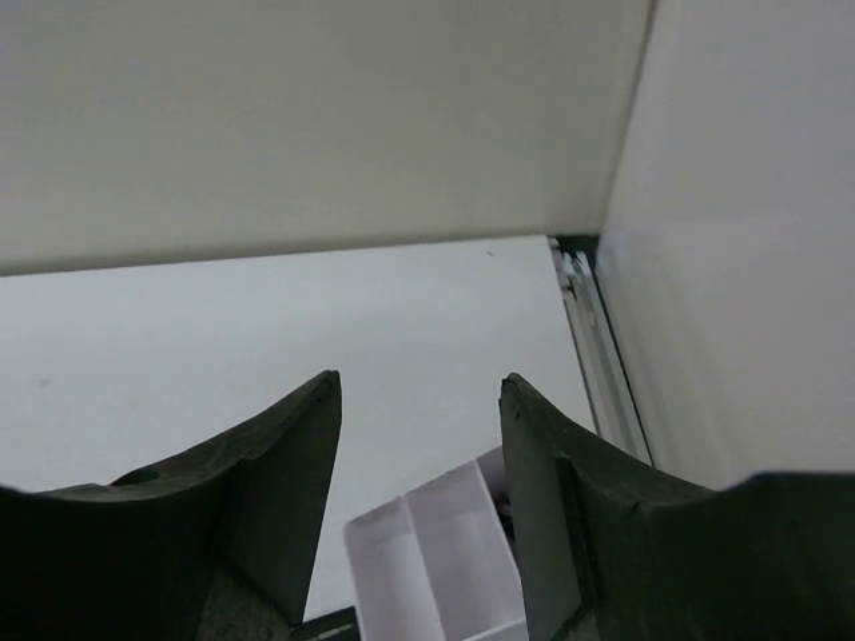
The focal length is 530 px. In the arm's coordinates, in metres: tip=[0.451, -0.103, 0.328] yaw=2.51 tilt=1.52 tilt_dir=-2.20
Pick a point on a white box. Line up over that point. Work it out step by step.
White box: at (434, 570)
Spot straight below the gripper: (445, 563)
Gap right in the image ≈ -0.006 m
Gap up in the image ≈ -0.005 m
Image right, in the arm's axes = (cos(yaw), sin(yaw)) = (cos(2.51), sin(2.51)) = (-0.807, 0.590)
Image up, in the arm's axes = (-sin(yaw), cos(yaw)) = (-0.590, -0.807)
Move = gap right × image right + gap up × image up = -0.006 × (-0.807, 0.590) + (-0.005) × (-0.590, -0.807) = (0.008, 0.000) m
Goal = tip + move = (0.451, -0.103) + (0.008, 0.000) = (0.459, -0.103) m
Distance to move = √(0.008² + 0.000²) = 0.008 m
Lined up before moving (within 0.02 m)? 0.008 < 0.02, so yes
